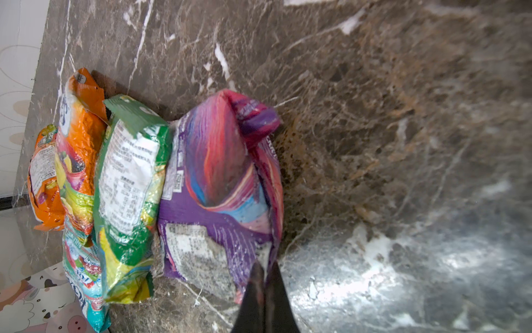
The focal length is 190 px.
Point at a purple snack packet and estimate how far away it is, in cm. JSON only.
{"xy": [220, 212], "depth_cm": 9.4}
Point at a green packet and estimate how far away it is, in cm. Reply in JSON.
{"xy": [135, 150], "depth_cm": 12.0}
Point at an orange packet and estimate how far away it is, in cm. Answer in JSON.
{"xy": [48, 209], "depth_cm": 25.8}
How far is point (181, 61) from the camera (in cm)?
15.5
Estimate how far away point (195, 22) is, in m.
0.14
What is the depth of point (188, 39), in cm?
14.9
